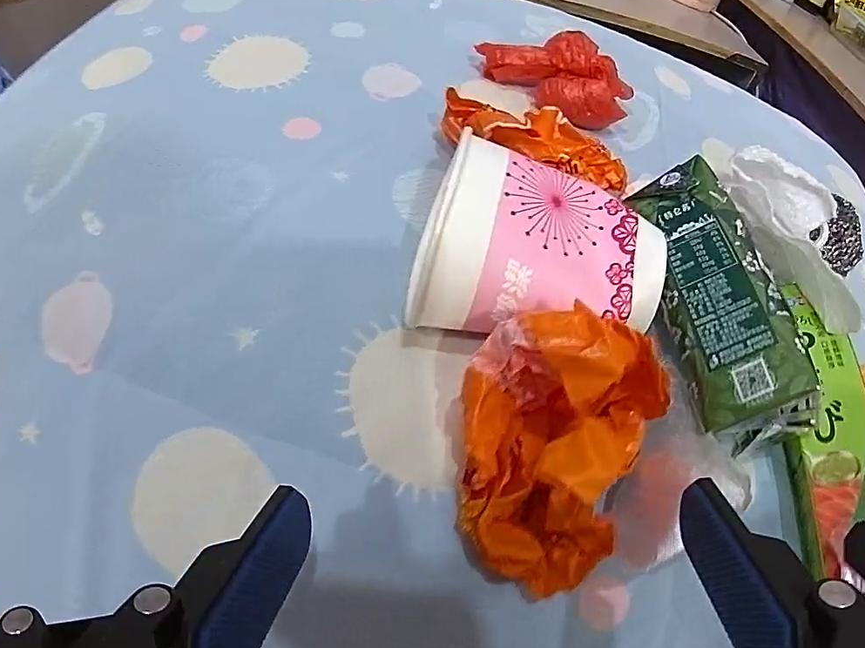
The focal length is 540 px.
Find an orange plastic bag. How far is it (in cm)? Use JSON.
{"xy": [559, 395], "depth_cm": 14.2}
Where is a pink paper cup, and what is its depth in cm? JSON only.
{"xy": [516, 234], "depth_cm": 17.2}
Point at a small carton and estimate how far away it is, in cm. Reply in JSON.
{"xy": [840, 474], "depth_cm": 17.4}
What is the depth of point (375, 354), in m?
0.186
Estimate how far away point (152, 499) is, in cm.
13.7
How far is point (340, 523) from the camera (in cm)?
15.2
